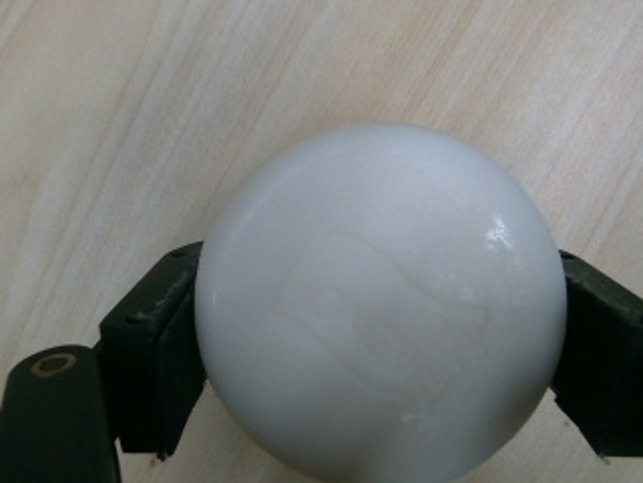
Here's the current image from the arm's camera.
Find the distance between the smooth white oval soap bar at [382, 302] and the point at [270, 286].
1.8 cm.
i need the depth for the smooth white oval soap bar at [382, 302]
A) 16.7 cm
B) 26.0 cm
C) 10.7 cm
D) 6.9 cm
D
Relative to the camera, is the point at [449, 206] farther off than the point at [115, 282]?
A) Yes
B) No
B
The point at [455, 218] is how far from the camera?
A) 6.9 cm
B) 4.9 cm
A
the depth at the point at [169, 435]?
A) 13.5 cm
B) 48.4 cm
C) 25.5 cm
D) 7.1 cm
D
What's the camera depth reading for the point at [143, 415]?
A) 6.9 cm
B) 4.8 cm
A
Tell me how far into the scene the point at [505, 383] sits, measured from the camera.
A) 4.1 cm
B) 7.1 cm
B
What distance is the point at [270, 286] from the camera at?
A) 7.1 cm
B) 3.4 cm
A
